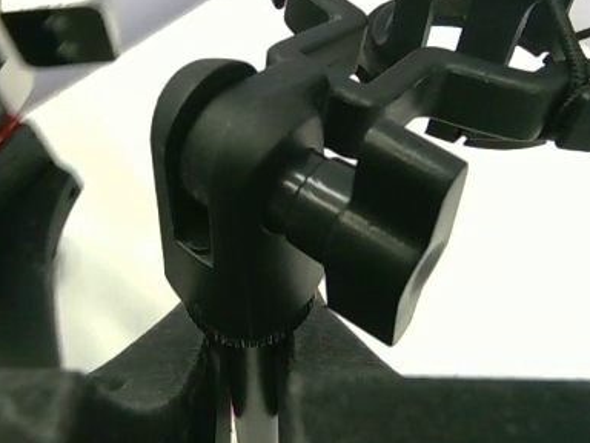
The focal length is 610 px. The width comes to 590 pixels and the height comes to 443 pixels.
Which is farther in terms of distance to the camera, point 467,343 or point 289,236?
point 467,343

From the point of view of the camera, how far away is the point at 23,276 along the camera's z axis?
261 millimetres

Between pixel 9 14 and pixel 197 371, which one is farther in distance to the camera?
pixel 9 14

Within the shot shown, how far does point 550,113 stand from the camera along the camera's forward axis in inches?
3.65

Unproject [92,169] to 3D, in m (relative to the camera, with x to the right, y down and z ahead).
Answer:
(-0.174, -0.045, 0.516)

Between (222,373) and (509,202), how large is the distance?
0.384m

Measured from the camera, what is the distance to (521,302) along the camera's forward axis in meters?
0.394

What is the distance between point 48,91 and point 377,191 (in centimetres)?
60.9

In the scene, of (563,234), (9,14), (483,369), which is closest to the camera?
(9,14)

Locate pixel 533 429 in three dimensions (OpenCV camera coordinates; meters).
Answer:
(0.013, 0.011, 0.033)

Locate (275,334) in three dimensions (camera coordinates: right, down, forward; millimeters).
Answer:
(-3, 17, 92)

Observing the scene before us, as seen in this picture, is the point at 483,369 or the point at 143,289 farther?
the point at 143,289

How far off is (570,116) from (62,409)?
85 millimetres

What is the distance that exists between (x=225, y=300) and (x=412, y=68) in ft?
0.141

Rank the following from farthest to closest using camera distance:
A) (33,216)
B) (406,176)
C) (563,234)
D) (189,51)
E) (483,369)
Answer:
(189,51)
(563,234)
(483,369)
(33,216)
(406,176)

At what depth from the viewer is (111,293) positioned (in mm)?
445

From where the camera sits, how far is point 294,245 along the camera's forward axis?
75 millimetres

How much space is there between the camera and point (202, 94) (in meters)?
0.072

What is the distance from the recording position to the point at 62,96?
22.68 inches

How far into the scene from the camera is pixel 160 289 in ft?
1.444

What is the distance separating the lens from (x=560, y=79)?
91mm

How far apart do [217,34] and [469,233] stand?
32.5cm
